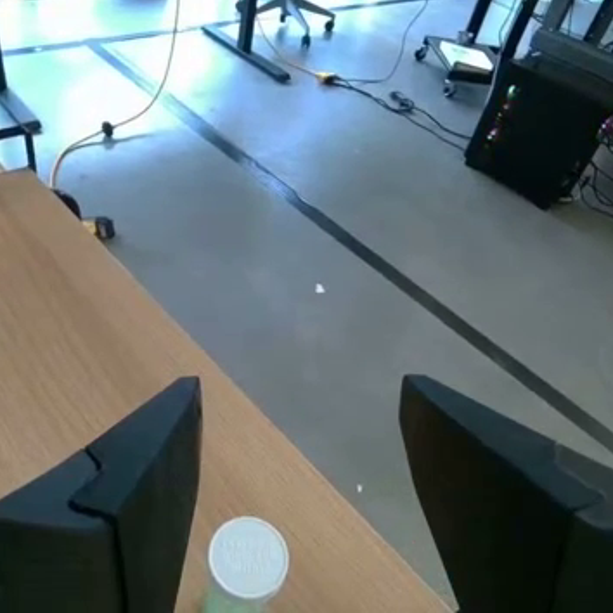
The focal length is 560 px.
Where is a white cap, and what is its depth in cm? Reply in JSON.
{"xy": [248, 551], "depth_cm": 18.0}
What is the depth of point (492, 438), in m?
0.077
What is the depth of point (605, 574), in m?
0.054
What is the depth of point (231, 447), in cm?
27.5
